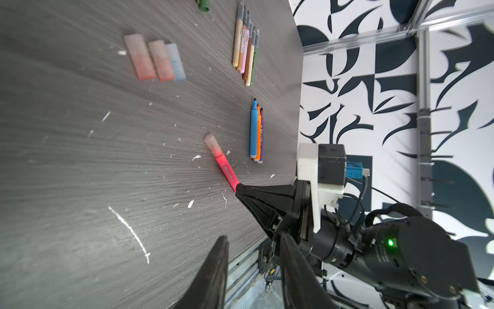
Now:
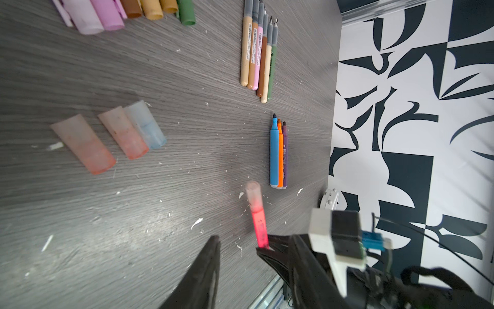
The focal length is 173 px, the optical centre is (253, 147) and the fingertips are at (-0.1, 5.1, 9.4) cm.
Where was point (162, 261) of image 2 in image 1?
[170, 175]
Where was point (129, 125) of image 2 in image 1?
[166, 56]
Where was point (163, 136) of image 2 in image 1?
[183, 73]
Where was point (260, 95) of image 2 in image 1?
[245, 78]
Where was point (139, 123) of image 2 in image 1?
[171, 58]
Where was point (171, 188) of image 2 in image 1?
[182, 119]
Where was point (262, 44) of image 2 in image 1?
[248, 42]
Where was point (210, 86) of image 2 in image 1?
[213, 57]
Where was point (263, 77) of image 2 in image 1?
[248, 65]
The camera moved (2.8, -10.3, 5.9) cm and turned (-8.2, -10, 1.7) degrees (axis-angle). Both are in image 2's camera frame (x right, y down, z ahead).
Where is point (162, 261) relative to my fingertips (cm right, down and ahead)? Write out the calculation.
Match in image 1: (170, 175)
Lens distortion: small
Corrected for the turn = (170, 175) rotated by (8.2, 10, -1.7) degrees = (206, 151)
Parallax in y = 151 - 261 = -110 px
Pixels from centre = 151 - 147 = 4 px
Depth = (focal length * move down - pixels from centre * move ahead) / parallax = (173 * (-10.3) - 4 * 5.9) / (-110) = (-1781.9 - 23.6) / (-110) = -1805.5 / (-110) = 16.4 cm
Right of the camera ≈ -8.7 cm
Down from the camera ≈ 10.1 cm
Offset = (right, down, depth) - fingertips = (-8.7, 10.1, 16.4) - (-0.1, 5.1, 9.4) = (-8.6, 5.0, 7.0) cm
Between the fingers? no
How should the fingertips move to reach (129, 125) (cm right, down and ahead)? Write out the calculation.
Match in image 1: (166, 56)
Lens distortion: small, but non-square pixels can throw off triangulation
Depth by eye ≈ 12.8 cm
Right of the camera = (x - centre x) * depth / focal length = (129 - 253) * 12.8 / 173 = -9.2 cm
Down from the camera = (y - centre y) * depth / focal length = (125 - 147) * 12.8 / 173 = -1.6 cm
Offset = (right, down, depth) - fingertips = (-9.2, -1.6, 12.8) - (-0.1, 5.1, 9.4) = (-9.1, -6.7, 3.4) cm
Between the fingers? no
